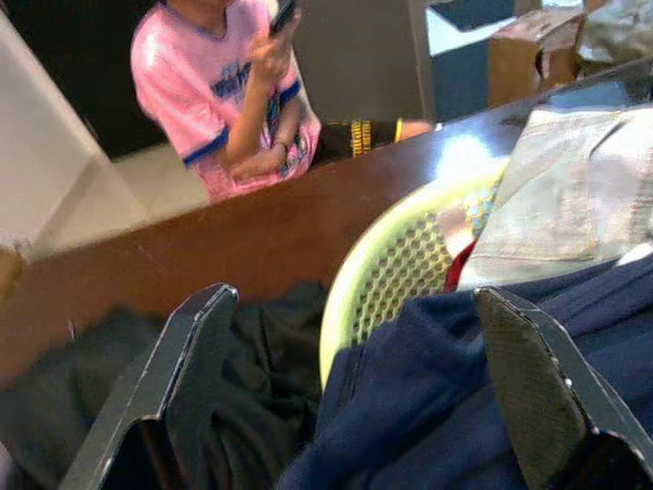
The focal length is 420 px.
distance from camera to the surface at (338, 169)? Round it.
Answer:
56cm.
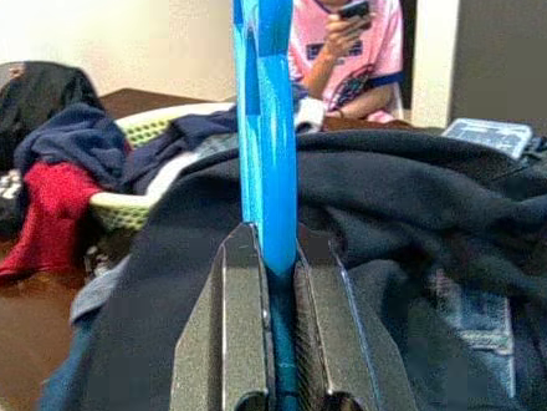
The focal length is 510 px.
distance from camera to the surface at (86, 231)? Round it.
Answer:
52cm.
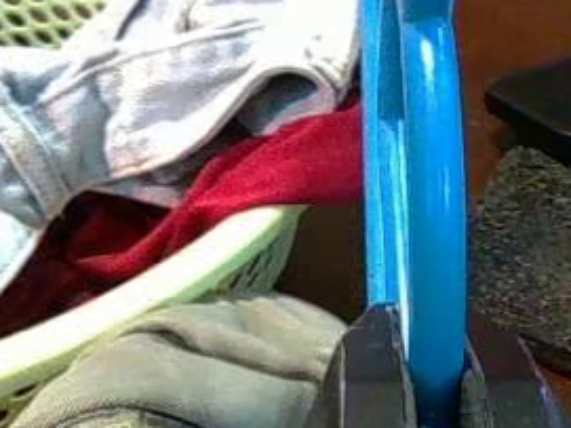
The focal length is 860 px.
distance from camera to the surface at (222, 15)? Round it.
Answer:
26cm.
